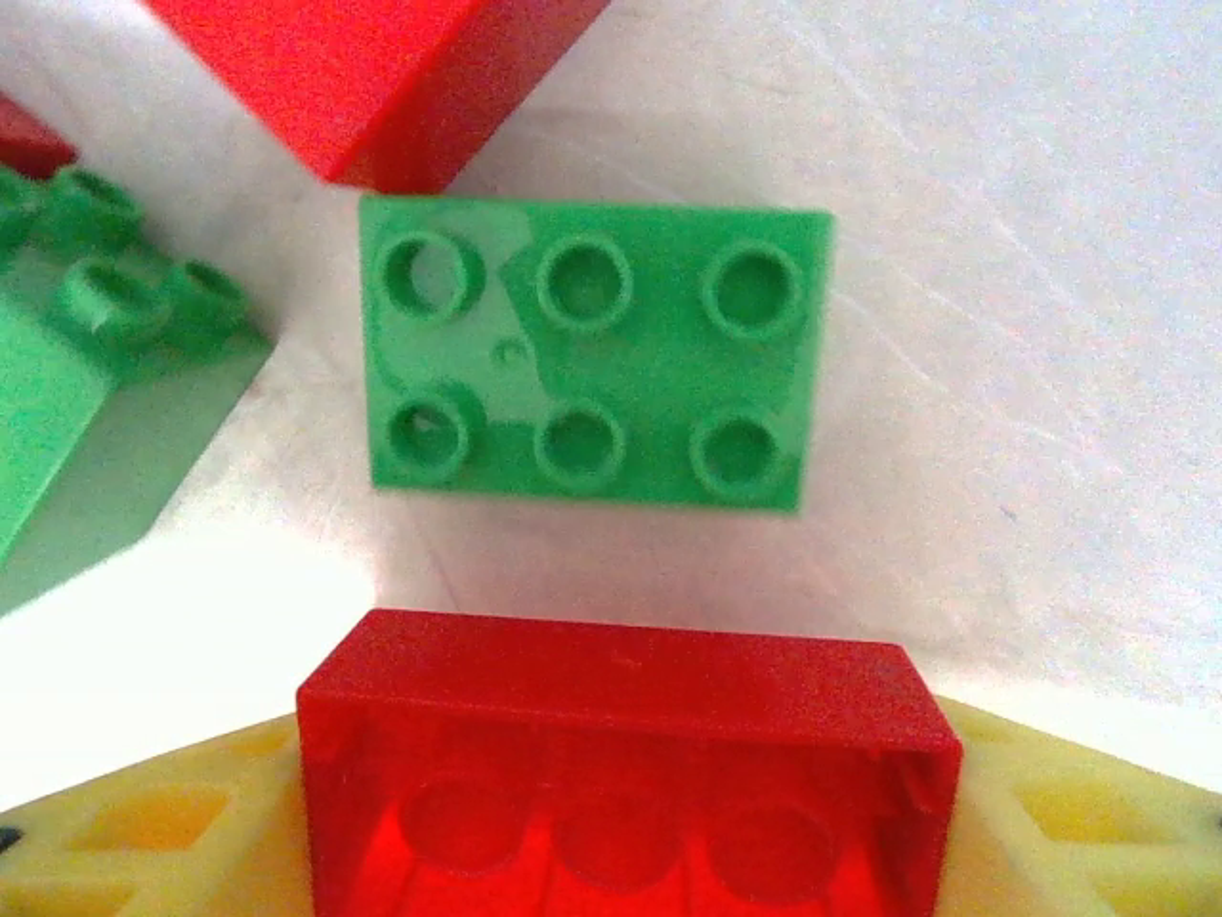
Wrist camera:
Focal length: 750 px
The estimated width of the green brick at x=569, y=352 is 29mm.
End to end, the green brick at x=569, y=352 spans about 45mm.
